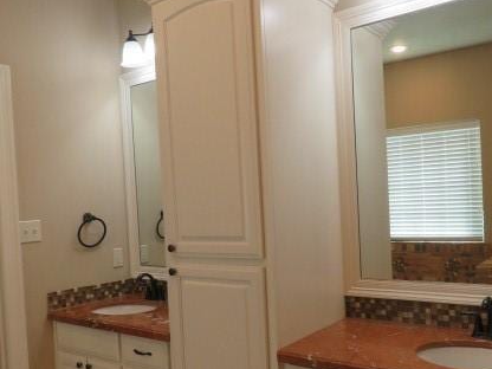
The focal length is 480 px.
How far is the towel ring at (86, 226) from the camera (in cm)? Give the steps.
Edges: (89, 212), (89, 249)
Actual size ≈ 21.9 cm
Size in pixels = 249 - 212 = 37 px
Distance = focal length * actual size / size in pixels = 480 * 21.9 / 37 = 284.1 cm
